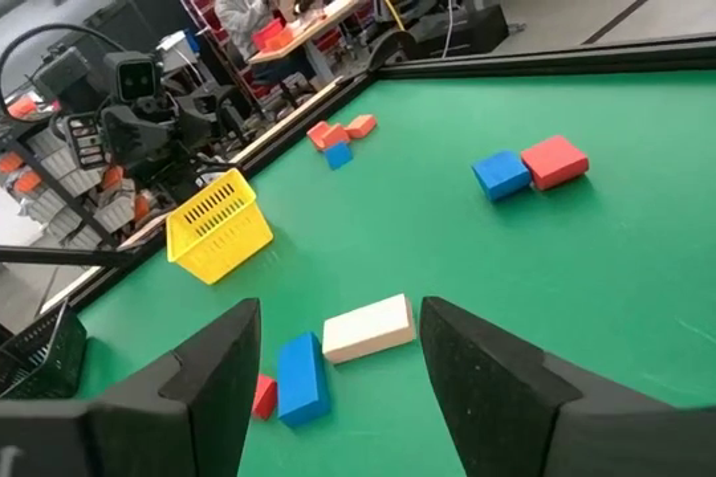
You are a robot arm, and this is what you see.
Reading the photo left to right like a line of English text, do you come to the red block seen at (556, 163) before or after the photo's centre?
After.
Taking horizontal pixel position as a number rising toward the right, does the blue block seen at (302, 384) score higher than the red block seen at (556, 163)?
No.
